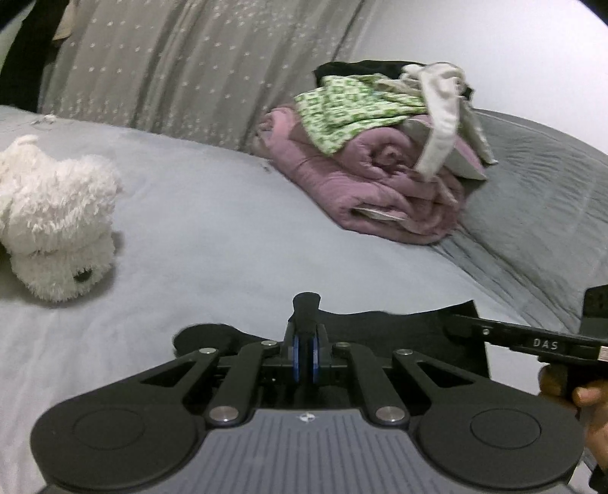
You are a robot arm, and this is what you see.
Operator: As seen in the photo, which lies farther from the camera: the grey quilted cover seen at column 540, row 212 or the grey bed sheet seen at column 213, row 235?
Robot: grey quilted cover
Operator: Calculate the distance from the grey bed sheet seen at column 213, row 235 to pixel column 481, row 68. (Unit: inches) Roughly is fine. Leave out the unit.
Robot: 59
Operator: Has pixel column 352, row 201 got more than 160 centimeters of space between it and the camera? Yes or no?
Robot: No.
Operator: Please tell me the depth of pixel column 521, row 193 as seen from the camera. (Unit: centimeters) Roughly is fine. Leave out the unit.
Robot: 76
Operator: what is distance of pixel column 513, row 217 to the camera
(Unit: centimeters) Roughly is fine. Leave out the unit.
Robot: 76
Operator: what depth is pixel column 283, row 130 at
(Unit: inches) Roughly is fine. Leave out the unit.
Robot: 59
